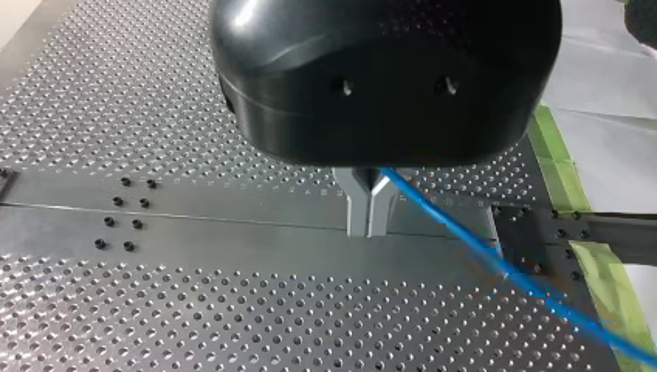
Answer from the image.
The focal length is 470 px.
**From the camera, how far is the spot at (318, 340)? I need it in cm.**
46.6 cm.

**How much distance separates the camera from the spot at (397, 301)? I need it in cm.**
49.8 cm.

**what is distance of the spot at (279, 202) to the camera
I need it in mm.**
569 mm.

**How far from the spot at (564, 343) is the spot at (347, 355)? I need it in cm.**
22.5 cm.

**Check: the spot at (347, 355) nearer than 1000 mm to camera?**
Yep.

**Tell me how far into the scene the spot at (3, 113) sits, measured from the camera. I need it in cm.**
62.1 cm.

